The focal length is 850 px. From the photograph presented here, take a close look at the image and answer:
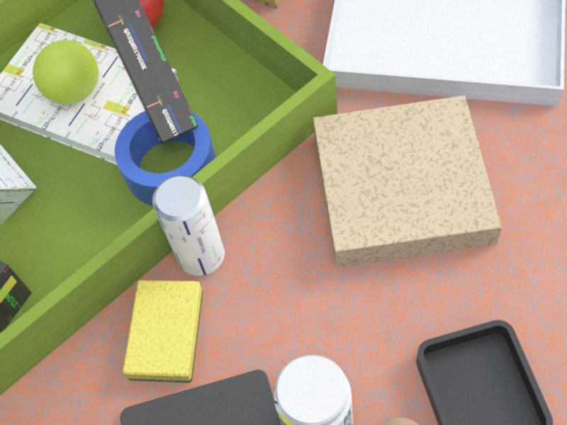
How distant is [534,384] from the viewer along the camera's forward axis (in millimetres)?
817

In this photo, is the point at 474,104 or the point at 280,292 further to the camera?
the point at 474,104

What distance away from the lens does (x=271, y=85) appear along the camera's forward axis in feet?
3.443

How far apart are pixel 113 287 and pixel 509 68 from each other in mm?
539

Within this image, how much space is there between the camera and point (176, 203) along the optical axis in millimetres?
825

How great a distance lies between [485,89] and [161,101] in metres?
0.378

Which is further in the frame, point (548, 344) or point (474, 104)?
point (474, 104)

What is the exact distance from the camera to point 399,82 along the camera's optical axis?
1013 millimetres

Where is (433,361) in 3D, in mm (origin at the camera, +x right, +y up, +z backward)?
(152, -152, -861)

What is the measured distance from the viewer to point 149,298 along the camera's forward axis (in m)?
0.899

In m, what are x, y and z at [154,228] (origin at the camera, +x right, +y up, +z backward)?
(-0.136, -0.017, -0.892)

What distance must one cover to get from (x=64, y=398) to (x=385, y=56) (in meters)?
0.555

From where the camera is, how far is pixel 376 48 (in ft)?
3.488

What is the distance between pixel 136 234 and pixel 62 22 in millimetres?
400

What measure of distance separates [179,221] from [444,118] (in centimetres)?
33.5

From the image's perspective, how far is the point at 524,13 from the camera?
3.510ft

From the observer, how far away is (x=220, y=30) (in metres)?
1.098

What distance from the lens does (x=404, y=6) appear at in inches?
43.04

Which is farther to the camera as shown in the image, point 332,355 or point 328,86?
point 328,86

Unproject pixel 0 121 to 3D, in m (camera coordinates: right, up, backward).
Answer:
(-0.354, 0.114, -1.059)

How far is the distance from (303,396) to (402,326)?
20.0 centimetres
